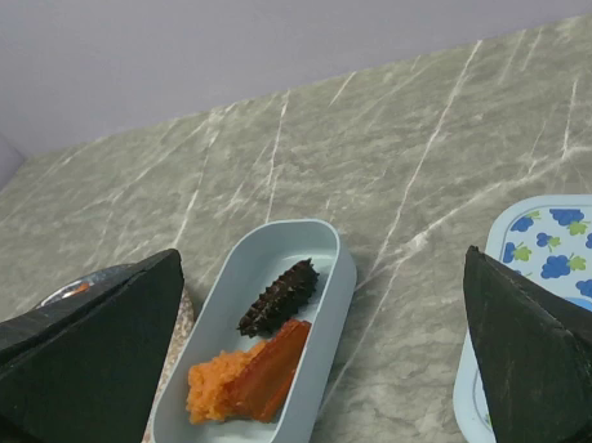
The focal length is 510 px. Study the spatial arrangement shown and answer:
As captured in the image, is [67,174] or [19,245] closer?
[19,245]

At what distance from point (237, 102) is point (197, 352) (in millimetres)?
409

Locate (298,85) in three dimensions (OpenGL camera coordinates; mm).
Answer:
(4, 174, -643)

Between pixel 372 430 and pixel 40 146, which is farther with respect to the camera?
pixel 40 146

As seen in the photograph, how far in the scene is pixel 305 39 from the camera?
0.595 m

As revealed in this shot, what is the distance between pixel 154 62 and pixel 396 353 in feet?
1.742

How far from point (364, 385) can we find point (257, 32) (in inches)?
17.43

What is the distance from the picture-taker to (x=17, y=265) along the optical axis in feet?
2.180

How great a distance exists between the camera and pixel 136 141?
75.6cm

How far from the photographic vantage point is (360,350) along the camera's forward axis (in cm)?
35.0

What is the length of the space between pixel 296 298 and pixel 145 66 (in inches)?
18.29

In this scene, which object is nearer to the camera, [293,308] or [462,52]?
[293,308]

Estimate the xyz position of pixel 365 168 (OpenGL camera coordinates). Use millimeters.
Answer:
(66, 51, -475)

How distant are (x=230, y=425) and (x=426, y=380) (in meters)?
0.137

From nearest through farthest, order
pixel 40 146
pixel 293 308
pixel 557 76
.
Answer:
pixel 293 308 < pixel 557 76 < pixel 40 146

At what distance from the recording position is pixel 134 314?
0.120 m

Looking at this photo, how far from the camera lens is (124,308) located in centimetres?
11.5

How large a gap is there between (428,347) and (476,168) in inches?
6.39

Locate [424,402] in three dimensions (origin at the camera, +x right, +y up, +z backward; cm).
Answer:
(7.8, -11.0, -30.6)

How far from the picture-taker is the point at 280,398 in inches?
13.16

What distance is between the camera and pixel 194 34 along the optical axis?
0.637 metres

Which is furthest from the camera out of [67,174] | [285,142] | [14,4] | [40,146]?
[40,146]

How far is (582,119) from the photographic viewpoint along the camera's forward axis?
38.9 centimetres
